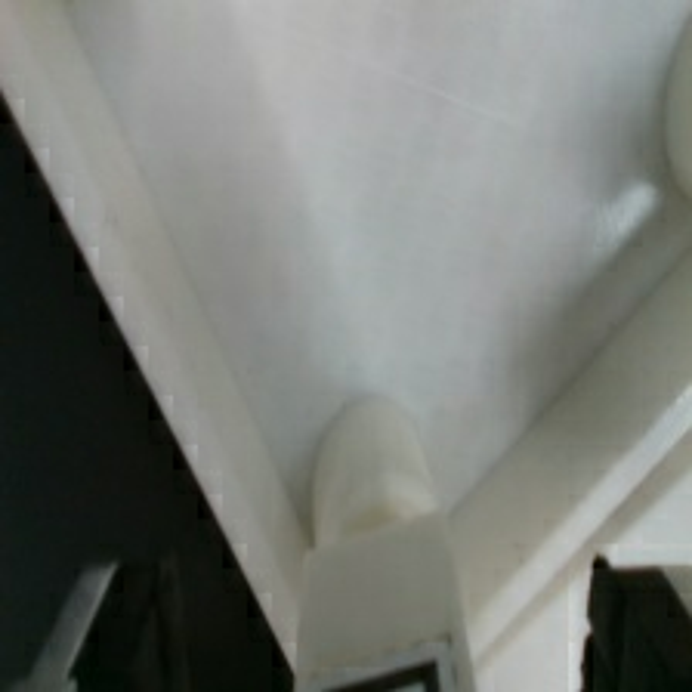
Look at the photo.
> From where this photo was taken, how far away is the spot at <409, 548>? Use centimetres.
10.0
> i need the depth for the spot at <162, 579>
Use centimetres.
8.0
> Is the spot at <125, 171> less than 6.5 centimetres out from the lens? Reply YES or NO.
NO.
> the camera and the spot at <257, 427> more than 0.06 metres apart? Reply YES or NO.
YES.
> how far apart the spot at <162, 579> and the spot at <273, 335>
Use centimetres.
5.6
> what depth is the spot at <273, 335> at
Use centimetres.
12.9
